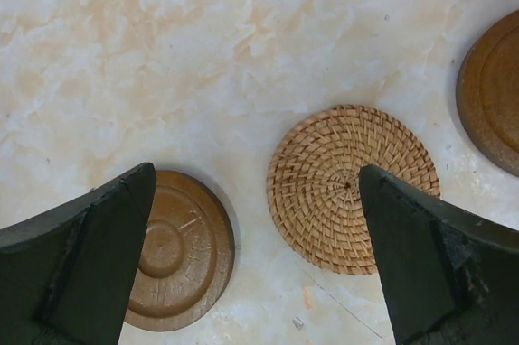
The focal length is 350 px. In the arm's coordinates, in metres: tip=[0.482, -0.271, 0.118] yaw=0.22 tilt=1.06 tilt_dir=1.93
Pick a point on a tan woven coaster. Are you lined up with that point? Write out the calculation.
Tan woven coaster: pixel (317, 162)
Going straight down, the gripper lands at: (291, 180)
Offset right in the image ≈ 0.018 m
Offset up in the image ≈ 0.011 m
Image right, in the arm's axes = (cos(yaw), sin(yaw)) = (cos(0.22), sin(0.22)) = (0.976, 0.218)
Image up, in the arm's axes = (-sin(yaw), cos(yaw)) = (-0.218, 0.976)
Move = offset right × image right + offset up × image up = 0.018 × (0.976, 0.218) + 0.011 × (-0.218, 0.976) = (0.015, 0.015) m
New position = tip + move = (0.482, -0.271) + (0.015, 0.015) = (0.497, -0.256) m
Distance to move = √(0.015² + 0.015²) = 0.021 m
Lined up (within 0.02 m)? 0.021 ≥ 0.02, so no
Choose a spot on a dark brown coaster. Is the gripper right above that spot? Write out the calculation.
Dark brown coaster: pixel (498, 80)
Going straight down, the gripper lands at: (291, 180)
Offset right in the image ≈ 0.126 m
Offset up in the image ≈ 0.057 m
Image right, in the arm's axes = (cos(yaw), sin(yaw)) = (cos(0.22), sin(0.22)) = (0.976, 0.218)
Image up, in the arm's axes = (-sin(yaw), cos(yaw)) = (-0.218, 0.976)
Move = offset right × image right + offset up × image up = 0.126 × (0.976, 0.218) + 0.057 × (-0.218, 0.976) = (0.111, 0.083) m
New position = tip + move = (0.482, -0.271) + (0.111, 0.083) = (0.593, -0.188) m
Distance to move = √(0.111² + 0.083²) = 0.139 m
Lined up (within 0.02 m)? 0.139 ≥ 0.02, so no
